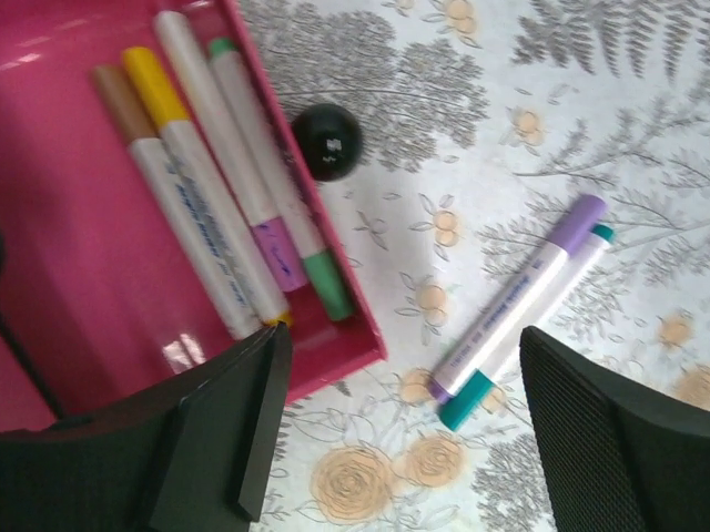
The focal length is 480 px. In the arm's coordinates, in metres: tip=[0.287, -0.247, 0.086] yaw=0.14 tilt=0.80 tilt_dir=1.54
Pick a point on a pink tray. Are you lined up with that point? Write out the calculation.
Pink tray: at (98, 294)
Going straight down, the gripper lands at: (377, 297)
Gap right in the image ≈ -0.116 m
Gap up in the image ≈ 0.005 m
Image right, in the arm's axes = (cos(yaw), sin(yaw)) = (cos(0.14), sin(0.14)) = (0.990, 0.140)
Image up, in the arm's axes = (-sin(yaw), cos(yaw)) = (-0.140, 0.990)
Move = gap right × image right + gap up × image up = -0.116 × (0.990, 0.140) + 0.005 × (-0.140, 0.990) = (-0.116, -0.011) m
Target = tip + move = (0.287, -0.247) + (-0.116, -0.011) = (0.171, -0.258) m
Distance to move = √((-0.116)² + (-0.011)²) = 0.117 m
Lined up (within 0.02 m)? 0.117 ≥ 0.02, so no
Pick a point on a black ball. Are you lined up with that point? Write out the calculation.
Black ball: at (326, 130)
Going straight down, the gripper lands at: (377, 297)
Gap right in the image ≈ -0.023 m
Gap up in the image ≈ 0.069 m
Image right, in the arm's axes = (cos(yaw), sin(yaw)) = (cos(0.14), sin(0.14)) = (0.990, 0.140)
Image up, in the arm's axes = (-sin(yaw), cos(yaw)) = (-0.140, 0.990)
Move = gap right × image right + gap up × image up = -0.023 × (0.990, 0.140) + 0.069 × (-0.140, 0.990) = (-0.032, 0.065) m
Target = tip + move = (0.287, -0.247) + (-0.032, 0.065) = (0.255, -0.182) m
Distance to move = √((-0.032)² + 0.065²) = 0.072 m
Lined up (within 0.02 m)? 0.072 ≥ 0.02, so no
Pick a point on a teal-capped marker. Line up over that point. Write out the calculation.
Teal-capped marker: at (460, 405)
Going straight down, the gripper lands at: (377, 297)
Gap right in the image ≈ 0.038 m
Gap up in the image ≈ -0.051 m
Image right, in the arm's axes = (cos(yaw), sin(yaw)) = (cos(0.14), sin(0.14)) = (0.990, 0.140)
Image up, in the arm's axes = (-sin(yaw), cos(yaw)) = (-0.140, 0.990)
Move = gap right × image right + gap up × image up = 0.038 × (0.990, 0.140) + (-0.051) × (-0.140, 0.990) = (0.045, -0.045) m
Target = tip + move = (0.287, -0.247) + (0.045, -0.045) = (0.332, -0.292) m
Distance to move = √(0.045² + (-0.045)²) = 0.064 m
Lined up before moving (within 0.02 m)? 0.064 ≥ 0.02, so no
